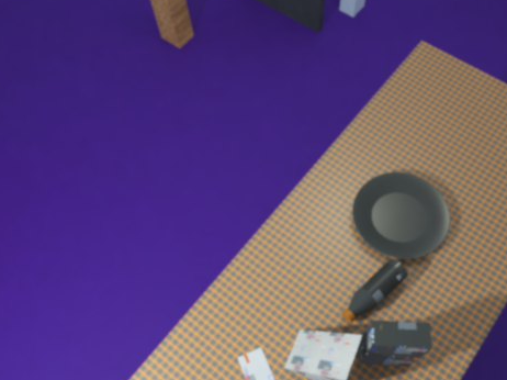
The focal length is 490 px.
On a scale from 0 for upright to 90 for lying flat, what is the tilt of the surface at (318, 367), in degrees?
39°
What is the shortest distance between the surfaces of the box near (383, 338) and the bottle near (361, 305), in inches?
1.5 in
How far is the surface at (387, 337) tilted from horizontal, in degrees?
0°
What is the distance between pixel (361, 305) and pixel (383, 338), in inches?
6.8 in
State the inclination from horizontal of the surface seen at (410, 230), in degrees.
0°
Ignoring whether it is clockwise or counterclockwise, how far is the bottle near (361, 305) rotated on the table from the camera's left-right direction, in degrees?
41°
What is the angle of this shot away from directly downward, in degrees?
30°
